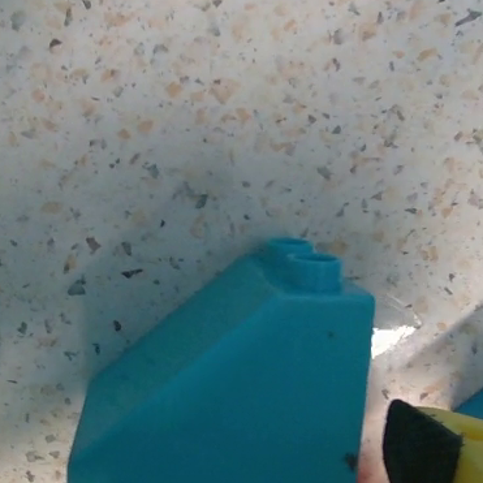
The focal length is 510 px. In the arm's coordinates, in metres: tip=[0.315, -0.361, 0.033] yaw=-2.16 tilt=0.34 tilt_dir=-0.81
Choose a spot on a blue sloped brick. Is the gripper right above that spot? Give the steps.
Blue sloped brick: at (224, 402)
Spot straight below the gripper: (185, 431)
Gap right in the image ~ 0.005 m
Gap up in the image ~ 0.011 m
Image right, in the arm's axes = (cos(yaw), sin(yaw)) = (cos(-2.16), sin(-2.16)) = (-0.556, -0.831)
Image up, in the arm's axes = (-sin(yaw), cos(yaw)) = (0.831, -0.556)
Move = gap right * image right + gap up * image up = 0.005 * (-0.556, -0.831) + 0.011 * (0.831, -0.556) = (0.006, -0.010) m
Target = tip + move = (0.315, -0.361) + (0.006, -0.010) = (0.321, -0.371) m
Distance to move = sqrt(0.006**2 + (-0.010)**2) = 0.012 m
Lined up (within 0.02 m)? 0.012 < 0.02, so yes
